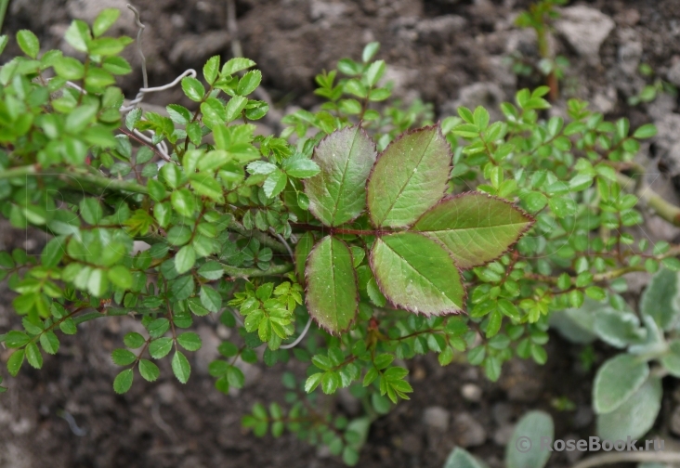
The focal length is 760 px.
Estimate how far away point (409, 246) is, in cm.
32.0
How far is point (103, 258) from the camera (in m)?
0.274
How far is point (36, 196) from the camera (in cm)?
27.2
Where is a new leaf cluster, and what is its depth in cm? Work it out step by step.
Location: (398, 225)
Edges: (298, 245), (532, 221)
Size in pixels = √((532 - 298)² + (245 - 221)²) = 235 px
True size ≈ 10.0 cm
Distance = focal length · true size / size in pixels = 760 · 10.0 / 235 = 32.3 cm
